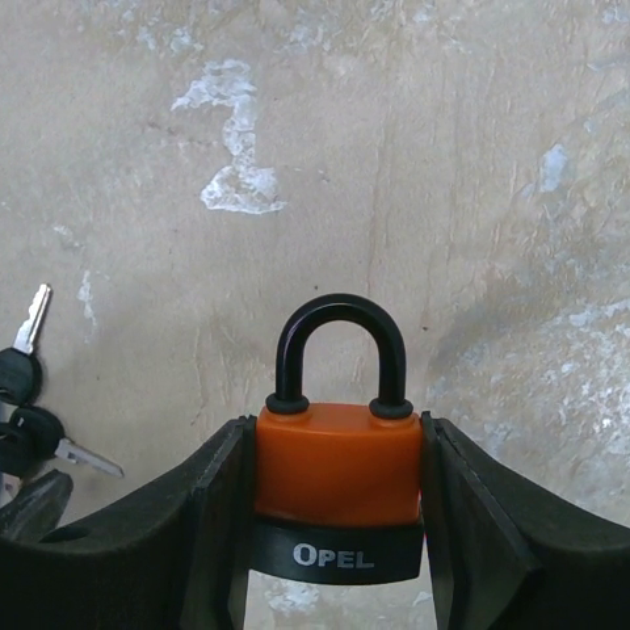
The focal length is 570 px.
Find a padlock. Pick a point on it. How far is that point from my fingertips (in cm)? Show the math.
Where the fingertips would meet: pixel (341, 424), depth ≈ 14.8 cm
Padlock: pixel (336, 492), depth ≈ 13.9 cm
Ahead = object depth − fingertip depth = 13.9 − 14.8 = -0.9 cm
Right of the fingertips ≈ -0.1 cm
Down from the fingertips ≈ 1.5 cm
Distance = √(ahead² + right² + down²) = √((-0.9)² + (-0.1)² + 1.5²) = 1.8 cm
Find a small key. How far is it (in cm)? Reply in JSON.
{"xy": [16, 373], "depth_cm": 24.0}
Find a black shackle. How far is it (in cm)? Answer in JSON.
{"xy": [336, 307], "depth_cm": 14.1}
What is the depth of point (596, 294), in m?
0.199
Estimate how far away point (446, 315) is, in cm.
21.0
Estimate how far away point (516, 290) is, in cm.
20.4
